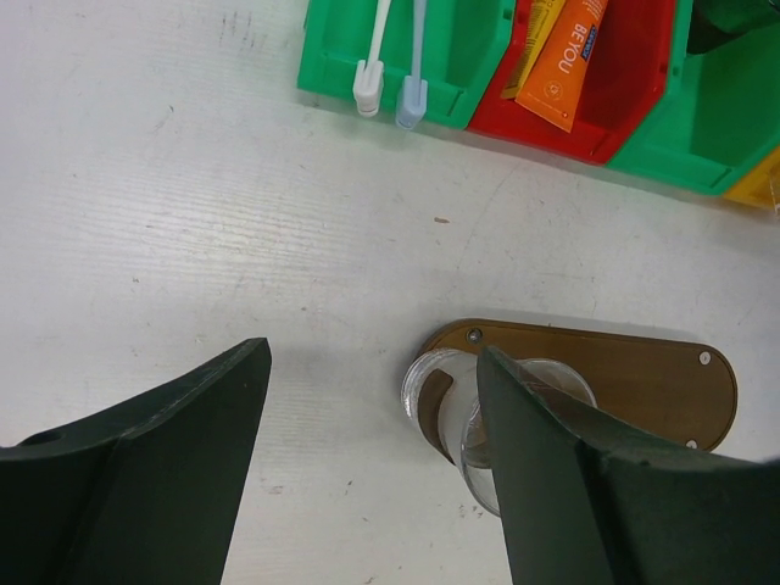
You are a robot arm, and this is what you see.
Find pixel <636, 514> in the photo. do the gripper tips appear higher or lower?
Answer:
higher
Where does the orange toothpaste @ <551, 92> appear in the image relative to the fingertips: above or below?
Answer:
above
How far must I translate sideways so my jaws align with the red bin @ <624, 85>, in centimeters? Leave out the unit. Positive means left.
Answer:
-17.6
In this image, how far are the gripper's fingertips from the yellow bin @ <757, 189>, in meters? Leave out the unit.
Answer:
0.424
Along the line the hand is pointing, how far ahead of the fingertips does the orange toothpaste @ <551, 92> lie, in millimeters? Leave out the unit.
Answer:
249
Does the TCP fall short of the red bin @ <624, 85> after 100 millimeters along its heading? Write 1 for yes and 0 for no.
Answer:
1
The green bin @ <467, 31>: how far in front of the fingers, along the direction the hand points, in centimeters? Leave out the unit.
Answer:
27.7
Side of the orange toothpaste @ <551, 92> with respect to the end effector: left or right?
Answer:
right
